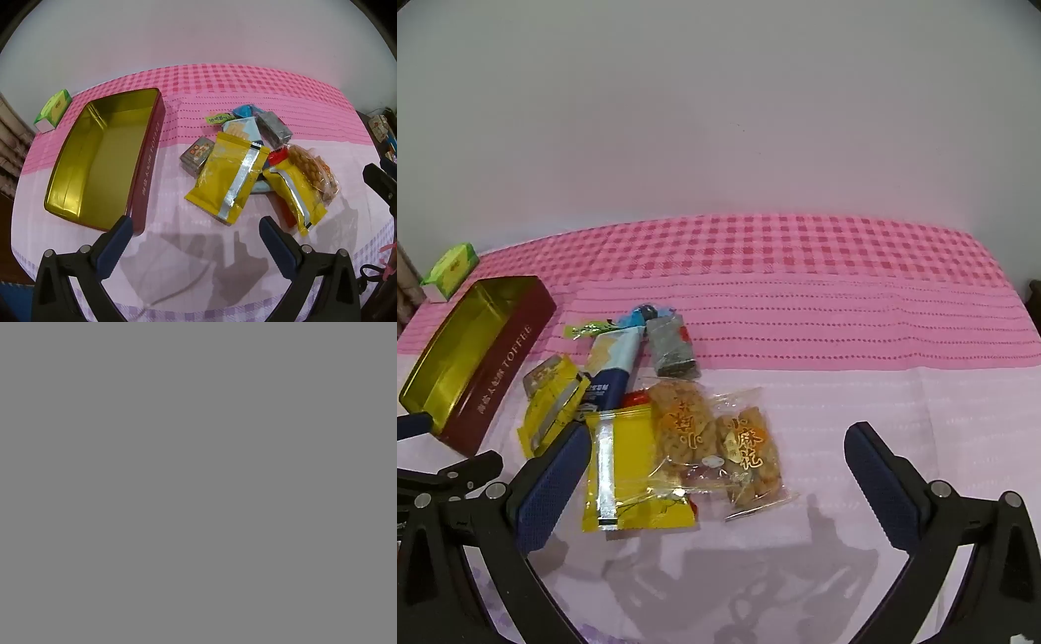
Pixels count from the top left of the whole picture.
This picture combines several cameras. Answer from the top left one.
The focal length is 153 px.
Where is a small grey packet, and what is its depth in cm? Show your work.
Location: (196, 156)
Endpoints: (186, 149), (206, 161)
Size in pixels = sqrt((206 - 186)**2 + (161 - 149)**2) = 23 px
Physical size ~ 3.0 cm
Depth = focal length * physical size / size in pixels = 153 * 3.0 / 23 = 20.0 cm
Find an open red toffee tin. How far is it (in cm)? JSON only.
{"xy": [104, 159], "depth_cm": 23.3}
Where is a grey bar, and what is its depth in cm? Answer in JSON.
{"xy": [273, 129], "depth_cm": 20.9}
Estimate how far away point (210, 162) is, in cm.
18.6
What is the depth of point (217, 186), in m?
0.17
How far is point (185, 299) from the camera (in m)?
0.14
